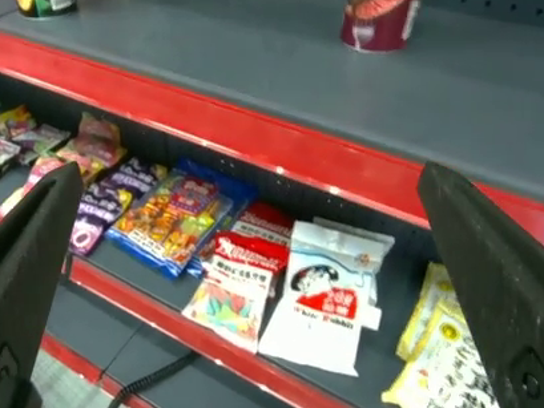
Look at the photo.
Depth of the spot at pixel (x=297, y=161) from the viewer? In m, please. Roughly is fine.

Approximately 0.35 m.

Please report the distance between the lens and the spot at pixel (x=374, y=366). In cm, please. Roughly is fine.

The camera is 65 cm from the spot at pixel (x=374, y=366).

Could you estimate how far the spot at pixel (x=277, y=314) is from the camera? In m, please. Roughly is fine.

I'd estimate 0.66 m.

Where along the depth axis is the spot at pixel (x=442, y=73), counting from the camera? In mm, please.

That's 414 mm.

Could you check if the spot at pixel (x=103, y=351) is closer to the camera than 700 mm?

Nope

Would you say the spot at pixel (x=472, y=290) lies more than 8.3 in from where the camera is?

Nope

